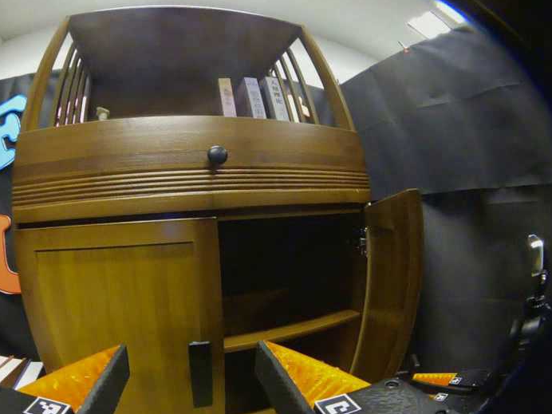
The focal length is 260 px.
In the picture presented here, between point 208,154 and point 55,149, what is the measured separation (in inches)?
7.44

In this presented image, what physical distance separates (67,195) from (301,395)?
0.300 m

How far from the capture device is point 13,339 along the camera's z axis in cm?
34.6

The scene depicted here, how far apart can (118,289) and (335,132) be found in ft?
1.311

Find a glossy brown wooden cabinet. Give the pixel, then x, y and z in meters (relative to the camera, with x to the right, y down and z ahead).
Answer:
(187, 176), at (-0.099, -0.041, 0.279)

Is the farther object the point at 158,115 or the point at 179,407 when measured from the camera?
the point at 158,115

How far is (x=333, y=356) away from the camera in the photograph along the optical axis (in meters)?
0.471

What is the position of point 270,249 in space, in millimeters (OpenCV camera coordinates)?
(-13, 116, 618)

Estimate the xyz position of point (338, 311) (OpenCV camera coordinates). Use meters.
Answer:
(0.127, 0.208, 0.428)

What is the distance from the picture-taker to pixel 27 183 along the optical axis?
0.188 metres

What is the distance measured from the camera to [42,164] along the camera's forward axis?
20.0 cm

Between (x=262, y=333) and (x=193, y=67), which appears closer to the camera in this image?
(x=262, y=333)

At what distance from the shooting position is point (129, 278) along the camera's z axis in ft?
0.792

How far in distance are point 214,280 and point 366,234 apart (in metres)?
0.255

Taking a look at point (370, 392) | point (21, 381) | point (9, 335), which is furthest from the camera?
point (9, 335)

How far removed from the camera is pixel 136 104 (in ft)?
1.988

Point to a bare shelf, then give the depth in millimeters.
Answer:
(291, 330), 358 millimeters

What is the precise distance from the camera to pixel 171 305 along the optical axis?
10.35 inches

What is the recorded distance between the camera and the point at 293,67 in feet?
1.944
